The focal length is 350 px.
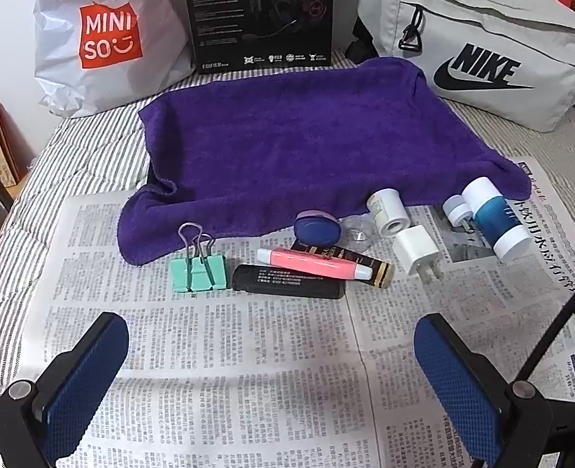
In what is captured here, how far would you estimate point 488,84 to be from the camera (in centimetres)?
37.2

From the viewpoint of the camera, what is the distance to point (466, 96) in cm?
40.3

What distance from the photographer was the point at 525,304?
9.08 inches

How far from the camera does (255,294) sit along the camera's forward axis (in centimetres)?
25.6

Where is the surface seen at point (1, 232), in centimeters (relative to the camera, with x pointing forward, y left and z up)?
(30.0, 33.3, -0.3)

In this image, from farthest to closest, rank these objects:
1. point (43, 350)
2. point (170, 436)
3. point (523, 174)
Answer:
1. point (523, 174)
2. point (43, 350)
3. point (170, 436)

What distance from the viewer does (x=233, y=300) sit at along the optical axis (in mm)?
252

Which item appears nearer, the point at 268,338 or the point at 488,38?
the point at 268,338

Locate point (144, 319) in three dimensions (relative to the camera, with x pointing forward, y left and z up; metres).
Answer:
(0.240, 0.108, -0.066)

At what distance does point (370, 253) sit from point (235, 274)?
0.109m

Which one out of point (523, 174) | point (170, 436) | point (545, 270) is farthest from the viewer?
point (523, 174)

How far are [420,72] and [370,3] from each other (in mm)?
147

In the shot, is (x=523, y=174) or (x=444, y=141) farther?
(x=444, y=141)

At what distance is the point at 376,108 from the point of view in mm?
400

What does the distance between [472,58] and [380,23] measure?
0.147m

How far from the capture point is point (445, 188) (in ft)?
0.966

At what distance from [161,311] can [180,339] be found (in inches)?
1.17

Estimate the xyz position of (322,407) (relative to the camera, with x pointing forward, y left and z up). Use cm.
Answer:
(19.6, -2.3, -10.9)

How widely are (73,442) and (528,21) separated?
56.1cm

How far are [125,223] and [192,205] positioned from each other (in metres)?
0.060

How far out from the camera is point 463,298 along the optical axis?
9.62 inches

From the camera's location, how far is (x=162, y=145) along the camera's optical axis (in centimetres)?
32.5

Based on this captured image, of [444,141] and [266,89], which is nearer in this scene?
[444,141]
